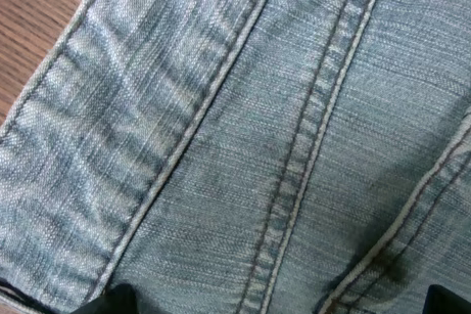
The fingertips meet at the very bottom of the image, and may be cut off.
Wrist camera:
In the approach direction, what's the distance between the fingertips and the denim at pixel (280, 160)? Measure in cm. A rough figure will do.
4 cm.
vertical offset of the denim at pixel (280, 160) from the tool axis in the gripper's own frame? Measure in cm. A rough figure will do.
Up by 3 cm.
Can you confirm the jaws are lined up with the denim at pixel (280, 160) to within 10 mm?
No.
